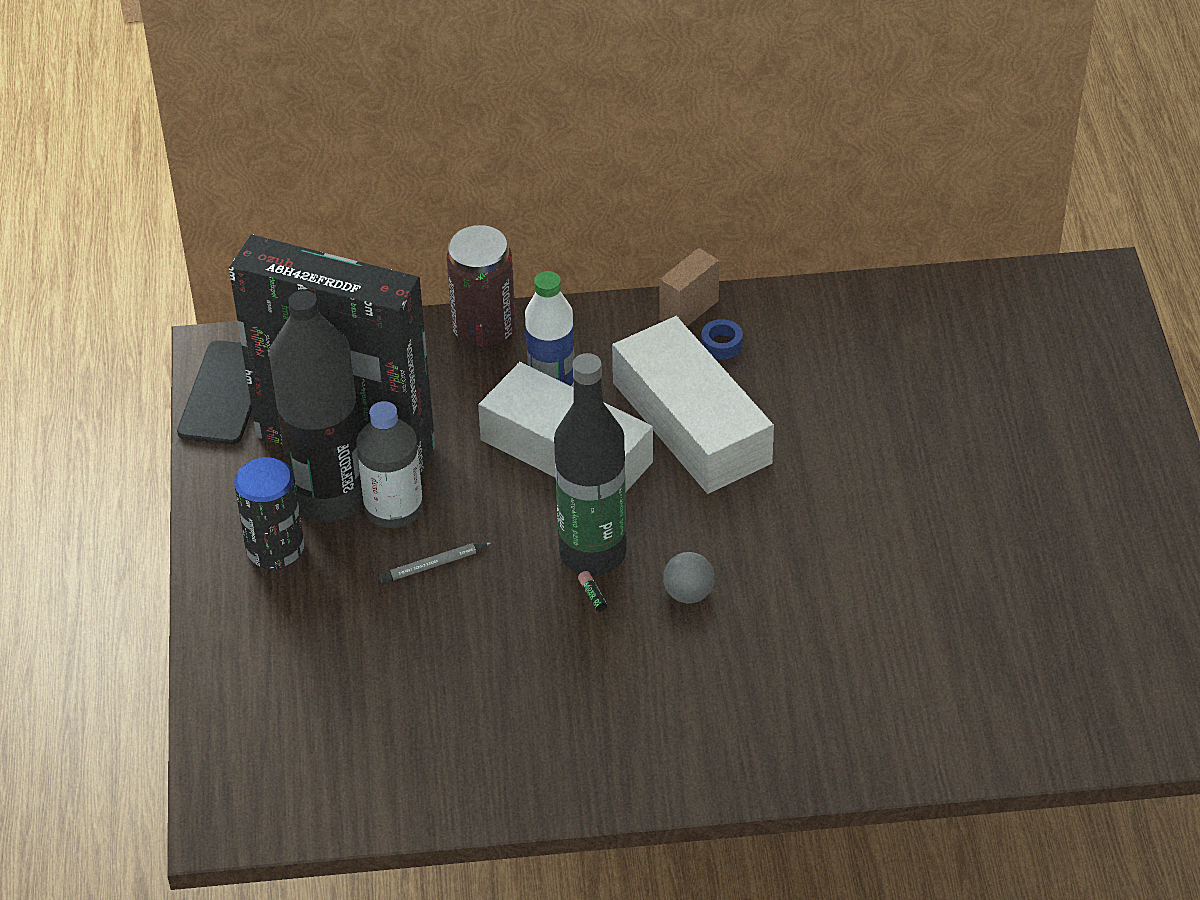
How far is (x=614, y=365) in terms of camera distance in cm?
325.9

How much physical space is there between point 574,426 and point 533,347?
0.961 ft

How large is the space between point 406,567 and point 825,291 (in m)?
0.663

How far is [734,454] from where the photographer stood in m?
3.143

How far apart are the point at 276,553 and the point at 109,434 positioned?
1.196 m

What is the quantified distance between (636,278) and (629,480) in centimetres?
73.9

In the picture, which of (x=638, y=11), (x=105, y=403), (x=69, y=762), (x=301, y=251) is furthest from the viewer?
(x=105, y=403)

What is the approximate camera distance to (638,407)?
10.648ft

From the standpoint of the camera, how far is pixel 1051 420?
3.234 meters

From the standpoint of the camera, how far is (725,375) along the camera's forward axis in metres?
3.199

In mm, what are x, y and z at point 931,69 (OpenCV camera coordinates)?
(435, -499, 3622)

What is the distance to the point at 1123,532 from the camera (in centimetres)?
311.6

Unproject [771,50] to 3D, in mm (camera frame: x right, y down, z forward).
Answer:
(222, -517, 3571)

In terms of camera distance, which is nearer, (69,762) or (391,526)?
(391,526)

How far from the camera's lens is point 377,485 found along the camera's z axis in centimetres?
308.9

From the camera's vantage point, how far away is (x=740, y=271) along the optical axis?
3.859m

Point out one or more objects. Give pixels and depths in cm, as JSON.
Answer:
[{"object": "phone", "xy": [218, 397], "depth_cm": 327.2}]

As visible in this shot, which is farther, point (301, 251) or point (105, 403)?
point (105, 403)
